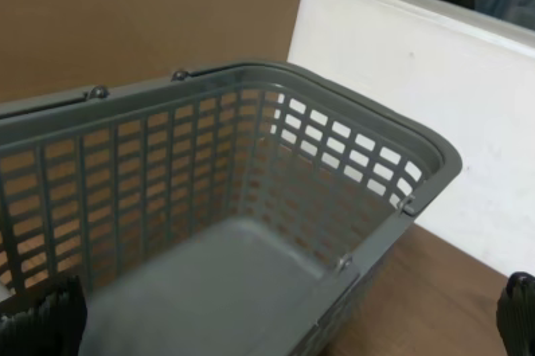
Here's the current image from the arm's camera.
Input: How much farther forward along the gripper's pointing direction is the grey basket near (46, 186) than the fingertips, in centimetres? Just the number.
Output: 26.0
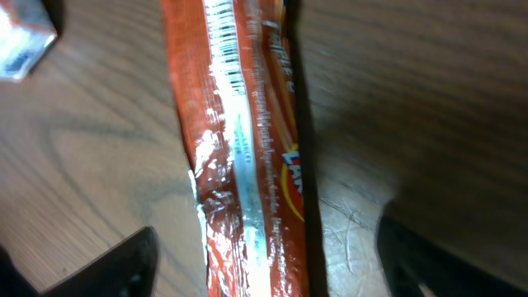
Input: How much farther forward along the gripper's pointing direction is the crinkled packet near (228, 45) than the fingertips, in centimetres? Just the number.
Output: 1.9
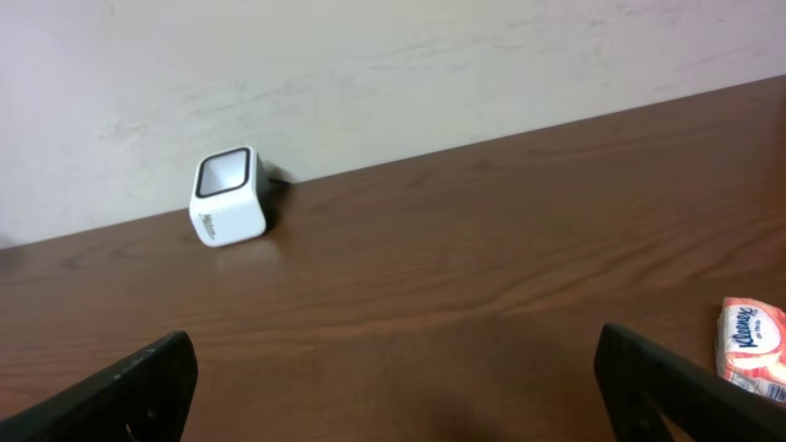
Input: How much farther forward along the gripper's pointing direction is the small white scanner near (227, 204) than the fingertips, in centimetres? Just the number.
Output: 36.7
